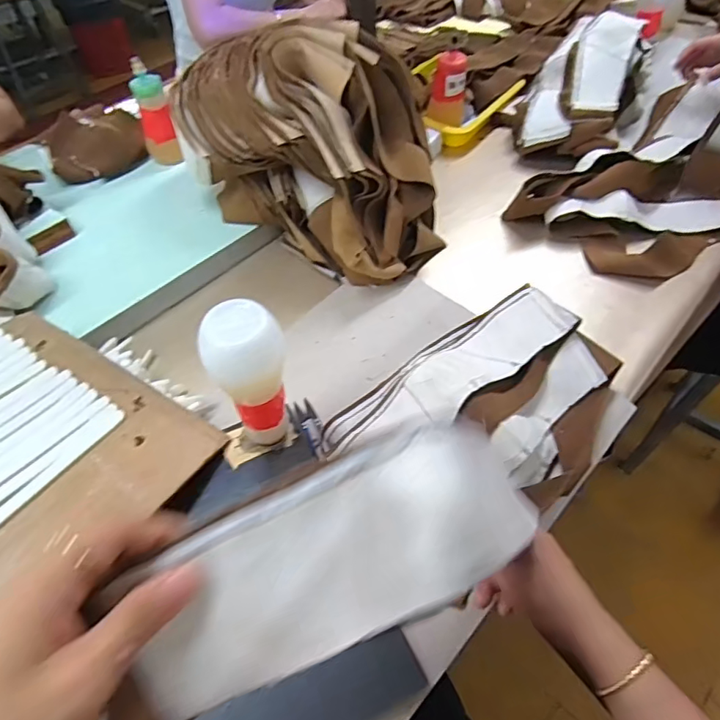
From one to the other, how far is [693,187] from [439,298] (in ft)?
1.571

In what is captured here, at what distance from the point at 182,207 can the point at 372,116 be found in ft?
1.038

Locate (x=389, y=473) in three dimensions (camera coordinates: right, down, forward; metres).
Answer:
(0.015, 0.059, 0.277)

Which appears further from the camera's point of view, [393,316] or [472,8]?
[472,8]

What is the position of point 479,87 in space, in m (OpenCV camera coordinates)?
(0.221, -0.504, 0.992)

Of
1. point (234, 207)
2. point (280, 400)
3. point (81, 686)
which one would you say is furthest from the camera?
point (234, 207)

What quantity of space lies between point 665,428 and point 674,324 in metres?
0.698

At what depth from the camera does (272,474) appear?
559 millimetres

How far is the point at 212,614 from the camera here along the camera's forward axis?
239 millimetres

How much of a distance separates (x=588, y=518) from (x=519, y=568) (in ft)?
2.995

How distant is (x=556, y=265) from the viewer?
74.7 cm

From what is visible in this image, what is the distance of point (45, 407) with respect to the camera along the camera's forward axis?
1.754 ft

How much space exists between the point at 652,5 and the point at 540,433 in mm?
998

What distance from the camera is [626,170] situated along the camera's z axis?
0.770 metres

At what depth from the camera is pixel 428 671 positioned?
0.447 meters

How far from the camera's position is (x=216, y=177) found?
2.444 feet

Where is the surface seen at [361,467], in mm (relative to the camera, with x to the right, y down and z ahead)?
(1, 56, 277)

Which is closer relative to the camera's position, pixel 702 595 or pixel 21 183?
pixel 21 183

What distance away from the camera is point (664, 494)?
1.224m

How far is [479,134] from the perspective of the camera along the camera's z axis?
0.952 m

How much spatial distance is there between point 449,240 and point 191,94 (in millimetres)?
411

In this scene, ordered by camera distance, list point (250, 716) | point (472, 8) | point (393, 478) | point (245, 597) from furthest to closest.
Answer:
point (472, 8)
point (250, 716)
point (393, 478)
point (245, 597)

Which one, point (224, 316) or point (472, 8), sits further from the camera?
point (472, 8)
